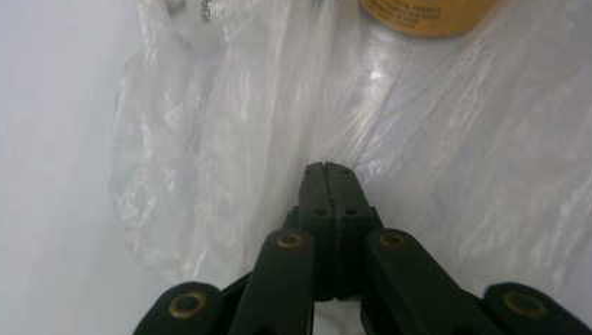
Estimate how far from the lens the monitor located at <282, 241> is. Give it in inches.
This photo doesn't show any monitor.
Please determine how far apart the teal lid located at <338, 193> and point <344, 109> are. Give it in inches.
No teal lid in view, so I can't say.
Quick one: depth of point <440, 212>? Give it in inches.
5 inches.
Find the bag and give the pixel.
<225, 141>
